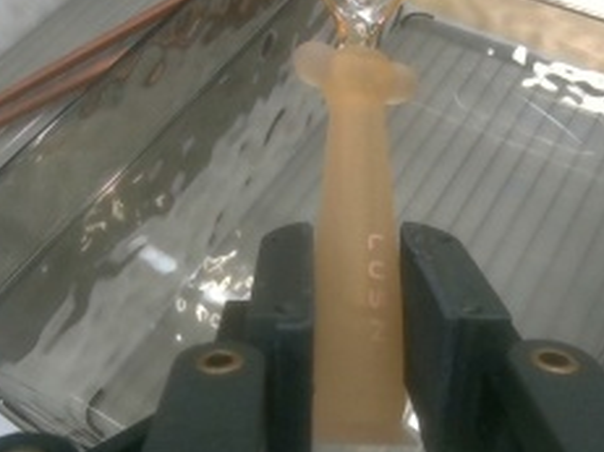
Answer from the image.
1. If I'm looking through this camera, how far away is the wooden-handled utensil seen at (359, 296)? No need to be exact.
8 centimeters.
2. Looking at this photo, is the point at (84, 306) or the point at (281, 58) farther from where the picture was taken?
The point at (281, 58).
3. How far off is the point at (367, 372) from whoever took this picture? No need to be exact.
8 centimeters.
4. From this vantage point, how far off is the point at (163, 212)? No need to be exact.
20 centimeters.
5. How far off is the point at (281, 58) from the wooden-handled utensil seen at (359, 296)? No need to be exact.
17 centimeters.
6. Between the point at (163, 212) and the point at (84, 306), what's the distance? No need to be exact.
4 centimeters.
